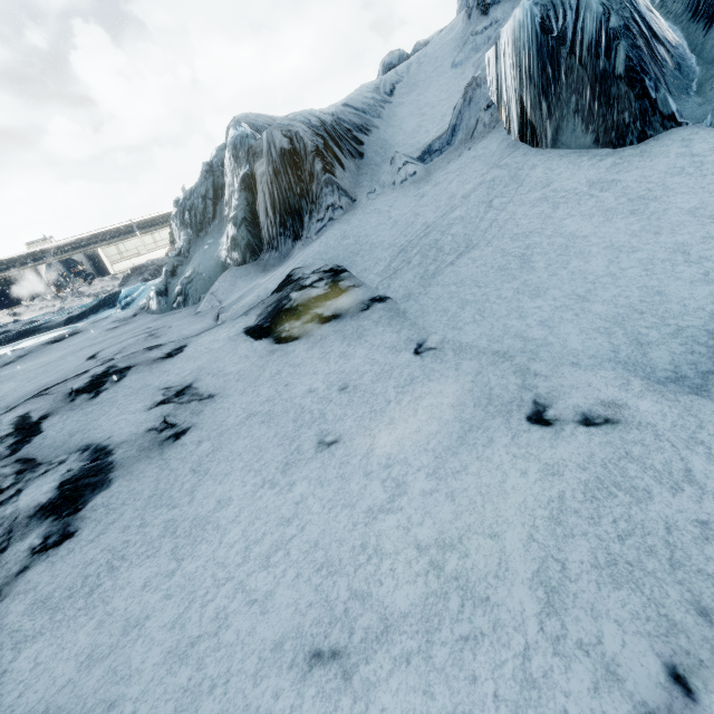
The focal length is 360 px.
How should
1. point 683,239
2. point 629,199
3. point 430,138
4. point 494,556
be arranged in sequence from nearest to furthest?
point 494,556 < point 683,239 < point 629,199 < point 430,138

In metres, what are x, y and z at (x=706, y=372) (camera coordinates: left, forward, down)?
(-1.72, 1.76, 0.07)

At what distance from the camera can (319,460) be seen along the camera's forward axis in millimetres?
2229

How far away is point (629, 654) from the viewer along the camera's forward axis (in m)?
1.01

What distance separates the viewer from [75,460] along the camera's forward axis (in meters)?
2.73

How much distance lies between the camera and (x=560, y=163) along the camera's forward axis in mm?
4016

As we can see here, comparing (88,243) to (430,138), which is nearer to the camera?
(430,138)

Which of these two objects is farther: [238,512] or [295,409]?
[295,409]

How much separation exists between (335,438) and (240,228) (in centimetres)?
846

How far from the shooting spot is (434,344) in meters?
2.99

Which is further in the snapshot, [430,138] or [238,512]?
[430,138]

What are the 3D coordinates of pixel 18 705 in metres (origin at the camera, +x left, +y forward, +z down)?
(1.29, 1.36, 1.33)

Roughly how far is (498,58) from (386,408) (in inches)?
241

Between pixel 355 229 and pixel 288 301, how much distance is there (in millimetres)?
2237

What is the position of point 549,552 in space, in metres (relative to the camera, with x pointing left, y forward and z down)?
(-0.71, 1.33, 0.73)

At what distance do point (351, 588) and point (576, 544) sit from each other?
877 millimetres

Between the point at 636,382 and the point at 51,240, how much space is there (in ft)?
171

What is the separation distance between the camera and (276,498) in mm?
2051

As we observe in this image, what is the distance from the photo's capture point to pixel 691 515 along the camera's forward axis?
1.26m

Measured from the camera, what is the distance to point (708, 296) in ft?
6.75

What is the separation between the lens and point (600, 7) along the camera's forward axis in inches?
131

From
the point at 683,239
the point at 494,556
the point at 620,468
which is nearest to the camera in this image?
the point at 494,556

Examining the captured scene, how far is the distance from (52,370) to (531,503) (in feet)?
30.9
